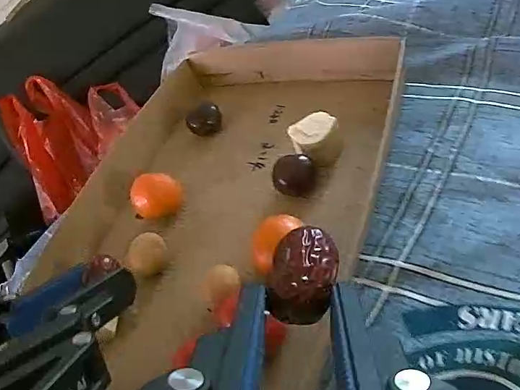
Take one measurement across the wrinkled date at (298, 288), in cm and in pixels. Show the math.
Actual size ≈ 3.0 cm
Edge pixels: (289, 322), (315, 227)
Apparent size = √((315 - 289)² + (322 - 227)²) = 98 px
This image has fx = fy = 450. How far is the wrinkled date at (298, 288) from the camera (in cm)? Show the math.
Distance = focal length × actual size / apparent size = 450 × 3.0 / 98 = 13.8 cm
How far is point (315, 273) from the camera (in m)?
0.124
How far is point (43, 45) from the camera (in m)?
0.964
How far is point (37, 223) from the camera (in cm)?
95.3
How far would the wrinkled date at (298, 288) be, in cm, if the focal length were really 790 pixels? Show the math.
Distance = focal length × actual size / apparent size = 790 × 3.0 / 98 = 24.2 cm
